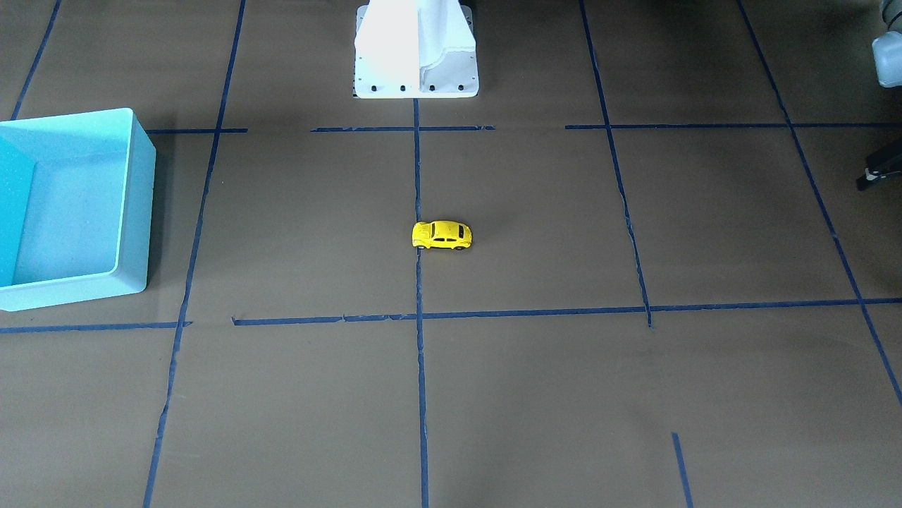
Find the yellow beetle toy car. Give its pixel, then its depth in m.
(456, 235), 0.867 m
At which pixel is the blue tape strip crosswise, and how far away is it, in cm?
(816, 306), 87.6 cm
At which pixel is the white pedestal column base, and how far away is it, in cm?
(404, 49), 100.4 cm
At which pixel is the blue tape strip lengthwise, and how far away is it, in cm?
(423, 470), 73.5 cm
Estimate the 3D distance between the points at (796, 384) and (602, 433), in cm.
35.0
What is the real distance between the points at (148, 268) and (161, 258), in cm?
2.5
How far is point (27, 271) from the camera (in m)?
0.832
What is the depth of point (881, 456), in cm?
77.6
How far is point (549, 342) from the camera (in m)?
0.822
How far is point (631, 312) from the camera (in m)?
0.852
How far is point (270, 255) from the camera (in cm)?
86.9
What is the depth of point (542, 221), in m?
0.920
